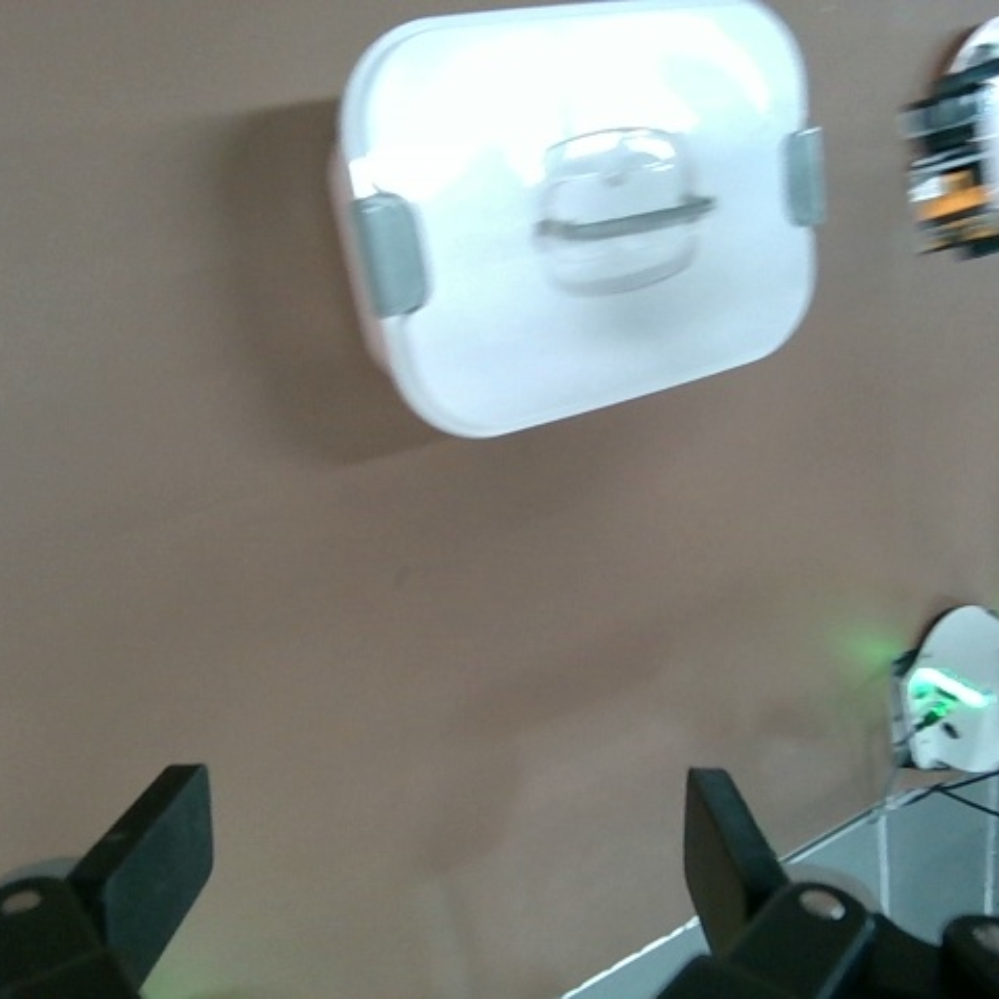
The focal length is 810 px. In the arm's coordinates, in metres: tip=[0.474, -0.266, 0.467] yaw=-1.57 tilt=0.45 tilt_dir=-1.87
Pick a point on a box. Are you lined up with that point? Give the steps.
Box: pixel (450, 125)
Going straight down, the gripper lands at: (211, 473)
Offset right in the picture ≈ 0.132 m
Offset up in the picture ≈ 0.212 m
Picture right, in the arm's axes = (cos(yaw), sin(yaw)) = (cos(-1.57), sin(-1.57)) = (0.001, -1.000)
Picture up, in the arm's axes = (-sin(yaw), cos(yaw)) = (1.000, 0.001)
Move = offset right × picture right + offset up × picture up = 0.132 × (0.001, -1.000) + 0.212 × (1.000, 0.001) = (0.212, -0.132) m
Target = tip + move = (0.474, -0.266) + (0.212, -0.132) = (0.686, -0.398) m
Length of the move = √(0.212² + (-0.132)²) = 0.250 m
Lined up (within 0.02 m)? 0.250 ≥ 0.02, so no
